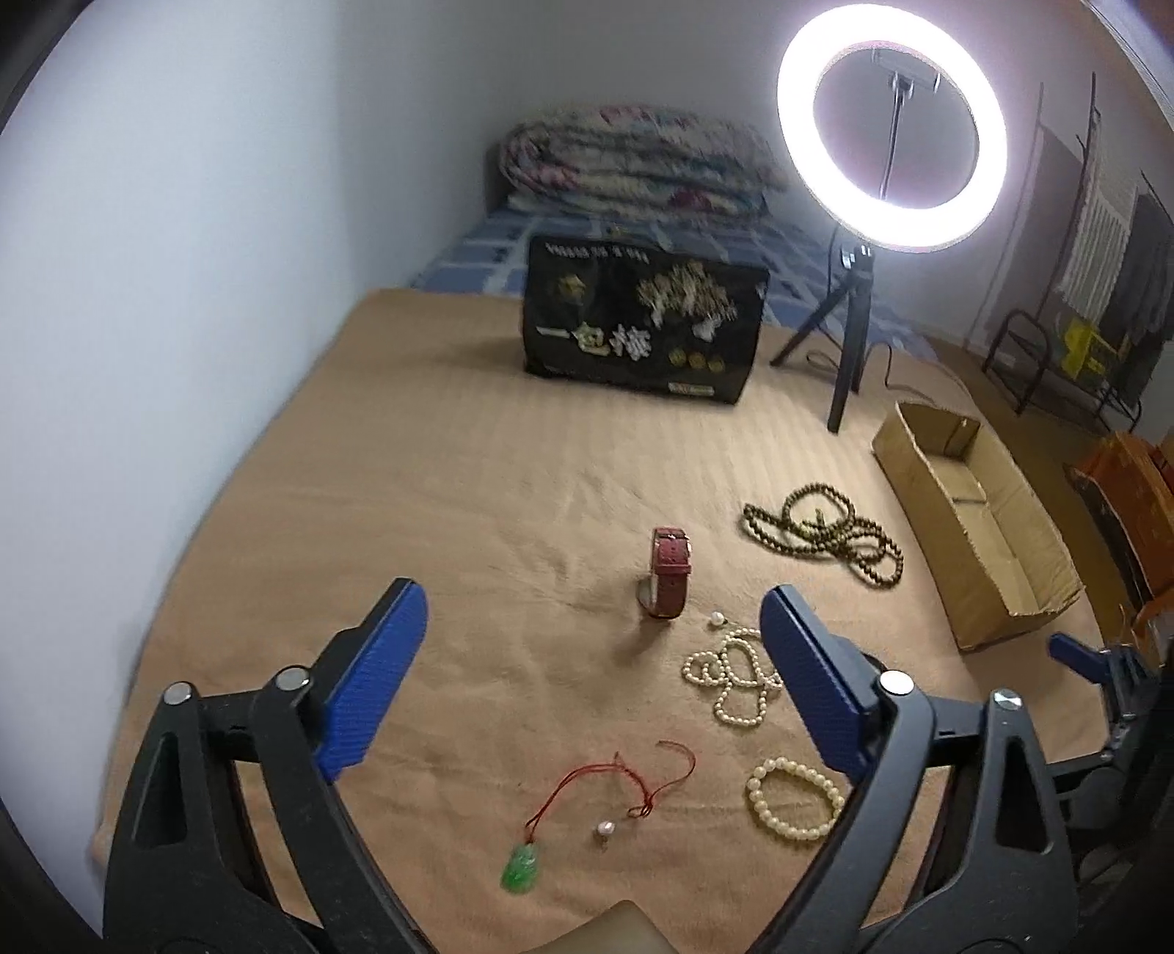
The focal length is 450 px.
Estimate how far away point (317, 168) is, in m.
0.365
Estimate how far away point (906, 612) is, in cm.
28.4
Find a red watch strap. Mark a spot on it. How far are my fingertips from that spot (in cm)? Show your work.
Where the fingertips would meet: at (587, 581), depth ~ 13.1 cm
Red watch strap: at (669, 569), depth ~ 25.3 cm
Ahead = object depth - fingertip depth = 25.3 - 13.1 = 12.2 cm
Right of the fingertips ~ 4.7 cm
Down from the fingertips ~ 2.6 cm
Total distance = sqrt(ahead**2 + right**2 + down**2) = sqrt(12.2**2 + 4.7**2 + 2.6**2) = 13.3 cm
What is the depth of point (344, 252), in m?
0.477
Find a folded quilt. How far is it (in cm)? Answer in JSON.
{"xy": [639, 165], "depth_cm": 95.6}
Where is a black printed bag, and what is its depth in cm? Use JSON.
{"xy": [643, 329], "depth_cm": 43.0}
